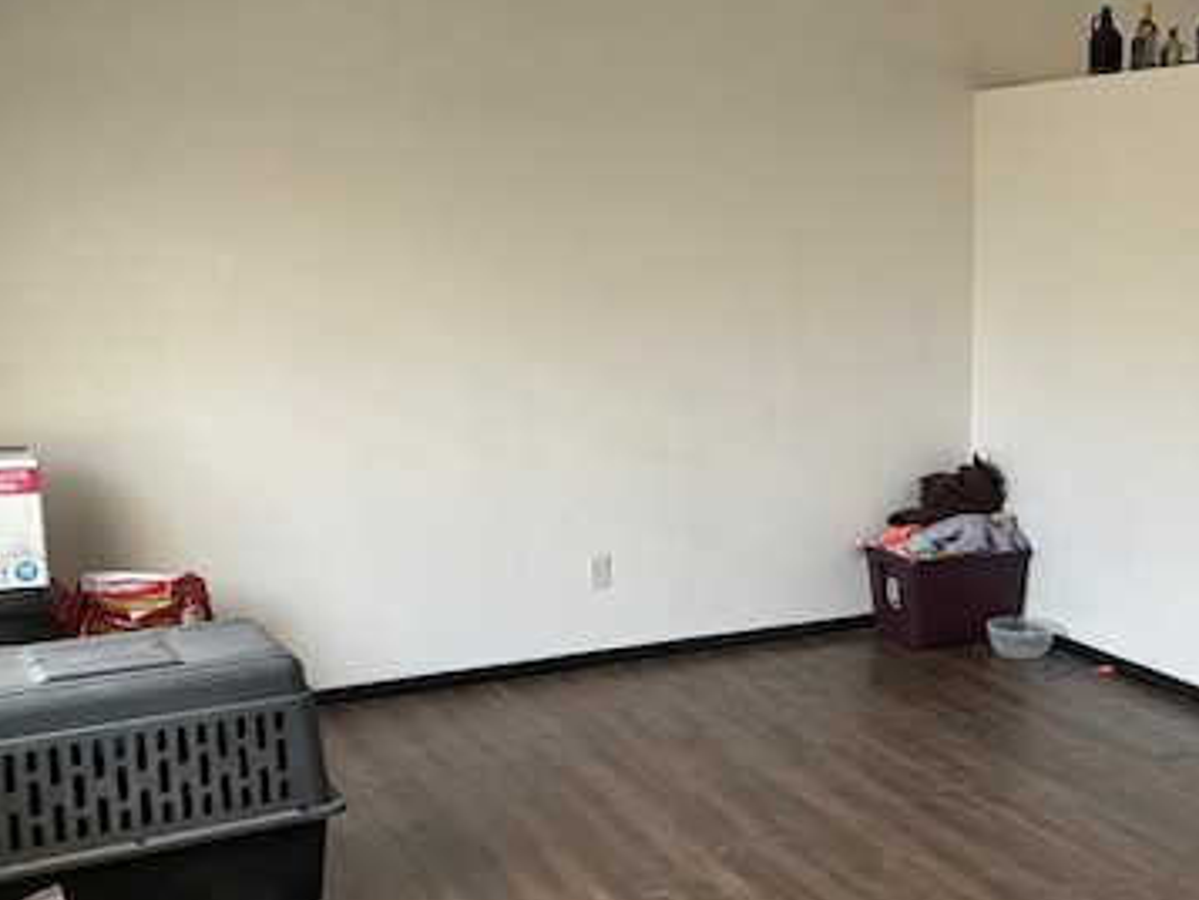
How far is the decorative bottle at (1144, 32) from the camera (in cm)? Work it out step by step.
Edges: (1144, 2), (1144, 70)
Physical size ≈ 22.5 cm
Size in the image = 70 − 2 = 68 px
Focal length ≈ 1540 px
Depth = focal length × physical size ÷ size in the image = 1540 × 22.5 ÷ 68 = 509.6 cm
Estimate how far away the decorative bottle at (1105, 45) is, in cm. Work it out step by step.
Edges: (1105, 6), (1105, 74)
Physical size ≈ 23.6 cm
Size in the image = 74 − 6 = 68 px
Depth = focal length × physical size ÷ size in the image = 1540 × 23.6 ÷ 68 = 534.5 cm
